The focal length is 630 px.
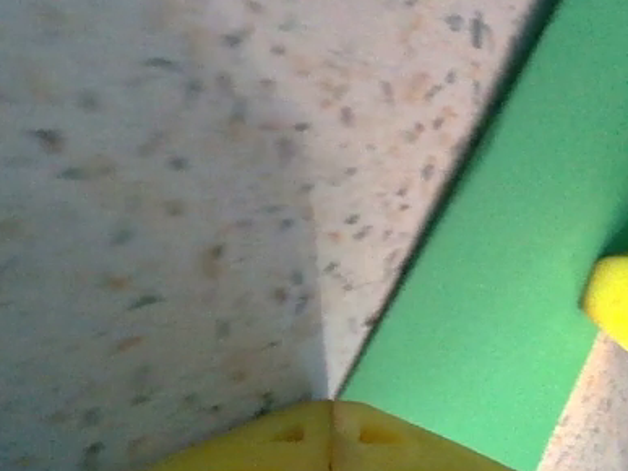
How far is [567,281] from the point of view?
0.469 ft

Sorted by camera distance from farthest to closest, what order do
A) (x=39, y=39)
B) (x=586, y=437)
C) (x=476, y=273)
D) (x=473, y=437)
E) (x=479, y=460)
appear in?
(x=586, y=437)
(x=473, y=437)
(x=476, y=273)
(x=479, y=460)
(x=39, y=39)

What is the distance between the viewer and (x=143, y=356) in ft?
0.226

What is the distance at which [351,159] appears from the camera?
8.1cm

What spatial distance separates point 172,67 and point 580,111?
90 millimetres

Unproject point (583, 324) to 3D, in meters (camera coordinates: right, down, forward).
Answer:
(0.068, 0.022, 0.158)

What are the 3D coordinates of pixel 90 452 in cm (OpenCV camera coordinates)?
(-2.4, 2.3, 6.8)

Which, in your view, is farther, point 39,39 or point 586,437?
point 586,437

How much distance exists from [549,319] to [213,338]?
0.094 m

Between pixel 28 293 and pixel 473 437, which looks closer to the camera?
pixel 28 293

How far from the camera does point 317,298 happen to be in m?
0.086

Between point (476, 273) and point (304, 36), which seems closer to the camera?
point (304, 36)

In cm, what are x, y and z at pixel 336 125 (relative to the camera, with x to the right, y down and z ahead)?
(0.3, -1.4, 7.8)

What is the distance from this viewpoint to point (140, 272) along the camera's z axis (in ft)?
0.215

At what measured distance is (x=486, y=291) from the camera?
117 millimetres

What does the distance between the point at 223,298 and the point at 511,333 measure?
0.254 feet

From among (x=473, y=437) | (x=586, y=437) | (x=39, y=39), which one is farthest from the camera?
(x=586, y=437)

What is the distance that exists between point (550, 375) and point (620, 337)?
19 millimetres

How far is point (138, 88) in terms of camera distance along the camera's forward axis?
2.31 inches

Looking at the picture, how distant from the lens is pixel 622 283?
0.146m

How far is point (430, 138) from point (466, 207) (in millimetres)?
17

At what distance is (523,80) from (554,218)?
0.118 feet

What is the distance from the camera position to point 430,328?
108 mm
